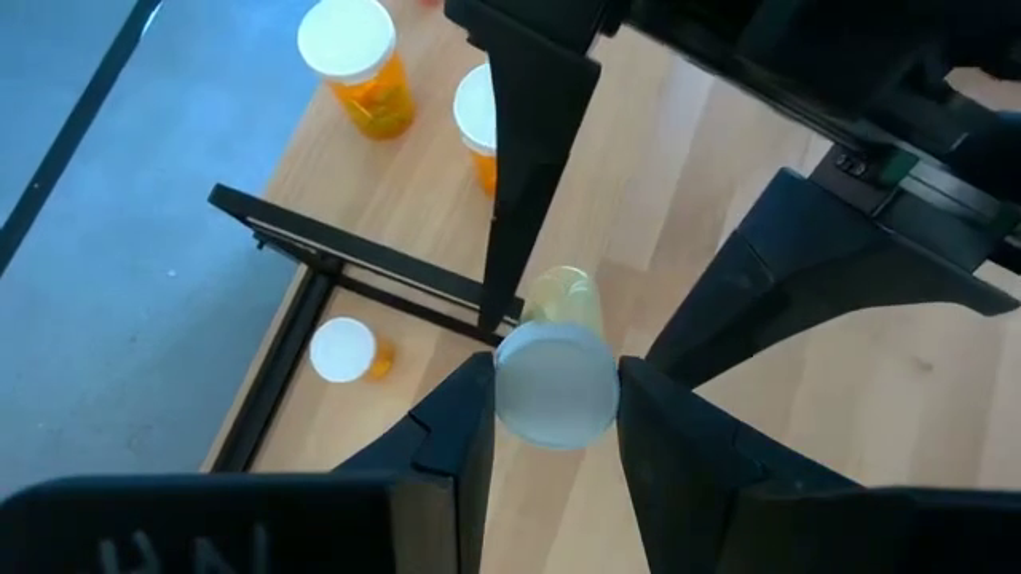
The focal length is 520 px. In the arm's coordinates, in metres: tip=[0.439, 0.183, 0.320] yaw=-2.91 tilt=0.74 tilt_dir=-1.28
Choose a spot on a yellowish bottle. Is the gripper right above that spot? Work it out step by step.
Yellowish bottle: pixel (557, 370)
Spot straight below the gripper: (562, 382)
Error right in the picture ≈ -0.001 m
Error up in the picture ≈ -0.001 m
Picture right, in the arm's axes = (cos(yaw), sin(yaw)) = (cos(-2.91), sin(-2.91)) = (-0.973, -0.230)
Picture up, in the arm's axes = (-sin(yaw), cos(yaw)) = (0.230, -0.973)
Move = error right × picture right + error up × picture up = -0.001 × (-0.973, -0.230) + (-0.001) × (0.230, -0.973) = (0.001, 0.001) m
Target = tip + move = (0.439, 0.183) + (0.001, 0.001) = (0.440, 0.184) m
Distance to move = √(0.001² + 0.001²) = 0.001 m
Lined up (within 0.02 m)? 0.001 < 0.02, so yes
